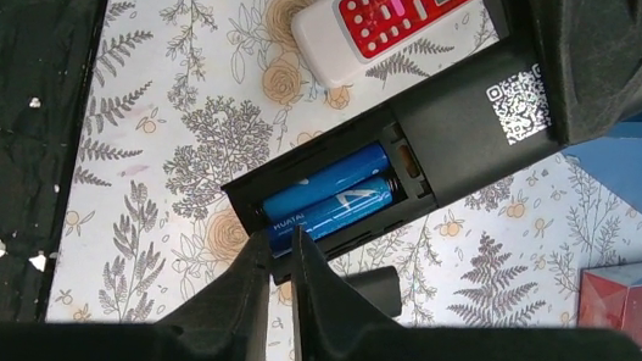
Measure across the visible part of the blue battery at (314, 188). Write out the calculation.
Actual size ~ 4.1 cm
Endpoints: (266, 213), (385, 153)
Size in the image = sqrt((385 - 266)**2 + (213 - 153)**2) = 133 px
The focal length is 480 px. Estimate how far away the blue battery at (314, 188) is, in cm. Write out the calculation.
Depth = focal length * actual size / size in the image = 480 * 4.1 / 133 = 14.8 cm
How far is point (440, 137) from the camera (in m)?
0.143
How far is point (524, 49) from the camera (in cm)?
13.9
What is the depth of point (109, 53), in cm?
28.7
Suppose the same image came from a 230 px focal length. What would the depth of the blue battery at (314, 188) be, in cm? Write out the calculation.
Depth = focal length * actual size / size in the image = 230 * 4.1 / 133 = 7.1 cm
